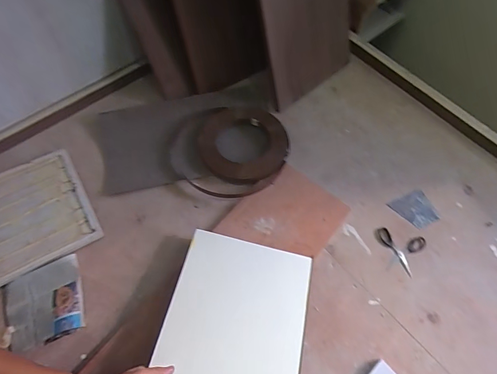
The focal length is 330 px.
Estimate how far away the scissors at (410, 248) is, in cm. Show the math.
Edge pixels: (374, 231), (411, 273)
Real size across the view: about 14.3 cm
Apparent size = sqrt((411 - 374)^2 + (273 - 231)^2) = 56 px
Depth = focal length * real size / apparent size = 330 * 14.3 / 56 = 84.3 cm
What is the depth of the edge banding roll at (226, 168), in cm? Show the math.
Edge pixels: (169, 152), (289, 152)
Real size across the view: about 33.8 cm
Apparent size = 289 - 169 = 120 px
Depth = focal length * real size / apparent size = 330 * 33.8 / 120 = 92.9 cm
